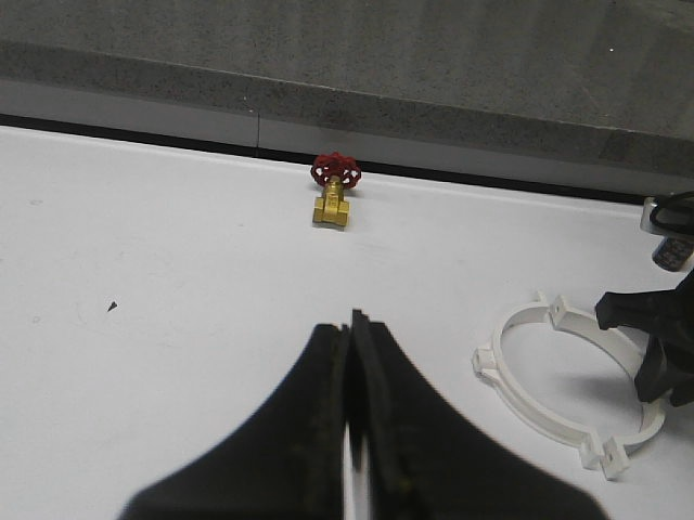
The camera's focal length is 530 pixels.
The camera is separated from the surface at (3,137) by 55 centimeters.
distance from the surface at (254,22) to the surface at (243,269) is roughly 33 centimeters
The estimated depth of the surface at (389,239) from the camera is 52 centimeters.
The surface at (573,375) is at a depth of 43 centimeters.
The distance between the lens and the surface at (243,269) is 46 centimeters.
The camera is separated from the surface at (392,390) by 9 centimeters.
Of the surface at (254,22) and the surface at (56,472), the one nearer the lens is the surface at (56,472).
